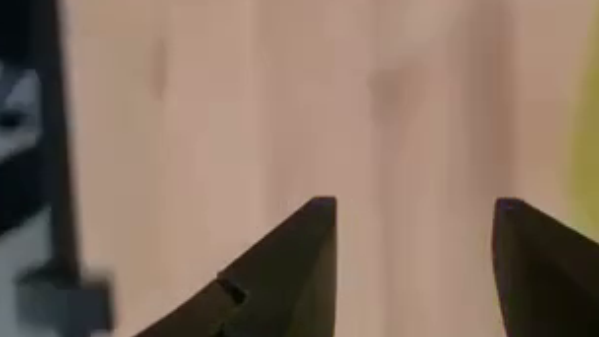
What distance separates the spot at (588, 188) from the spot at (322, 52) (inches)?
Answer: 4.2 in
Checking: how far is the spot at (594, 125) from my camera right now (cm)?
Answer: 19.2 cm
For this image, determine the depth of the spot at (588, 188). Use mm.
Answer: 196 mm
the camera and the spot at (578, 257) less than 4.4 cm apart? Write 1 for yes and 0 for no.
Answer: 0
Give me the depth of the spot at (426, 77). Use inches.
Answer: 8.6 in
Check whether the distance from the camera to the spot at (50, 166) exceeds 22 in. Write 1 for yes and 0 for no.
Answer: 0
